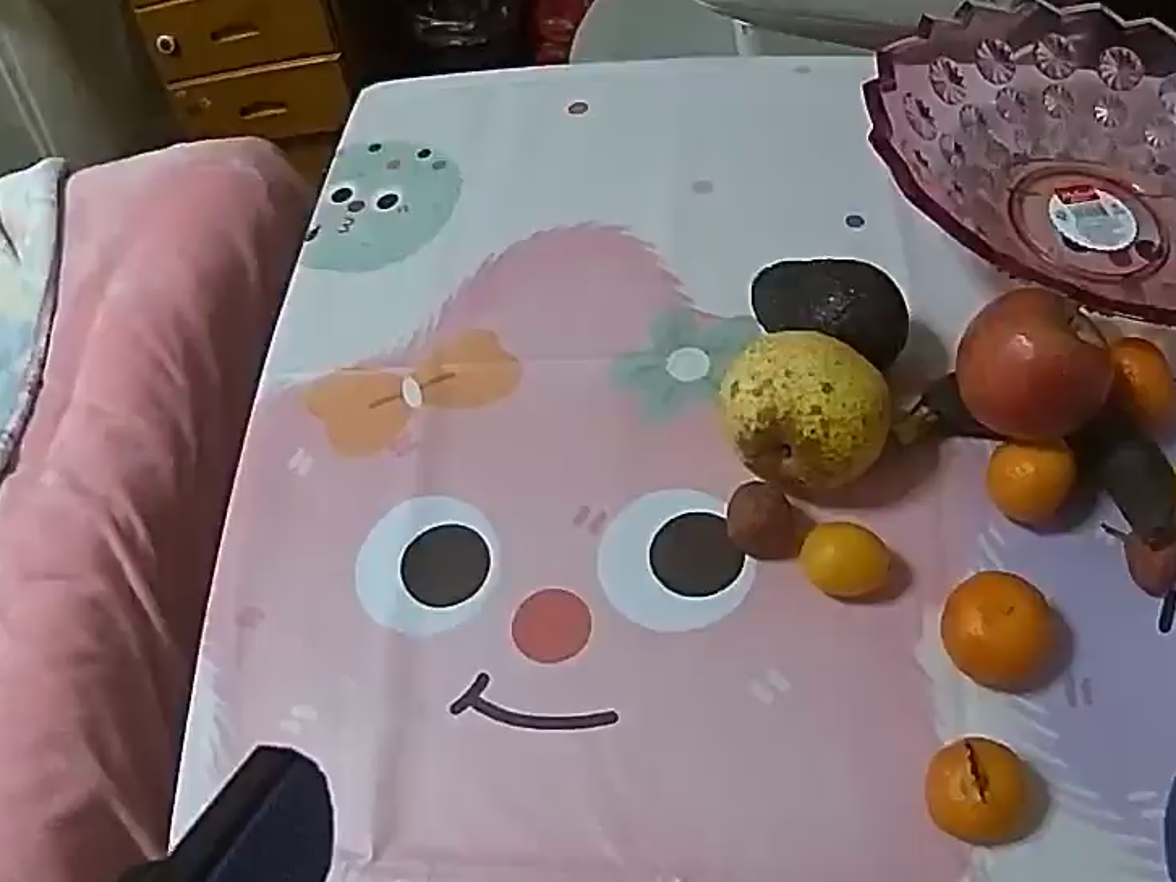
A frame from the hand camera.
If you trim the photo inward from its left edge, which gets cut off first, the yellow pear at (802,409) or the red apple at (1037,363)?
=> the yellow pear
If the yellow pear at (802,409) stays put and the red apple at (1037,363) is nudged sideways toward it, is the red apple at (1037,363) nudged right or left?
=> left
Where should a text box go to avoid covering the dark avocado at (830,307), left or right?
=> left
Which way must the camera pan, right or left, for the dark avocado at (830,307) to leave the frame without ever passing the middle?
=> left
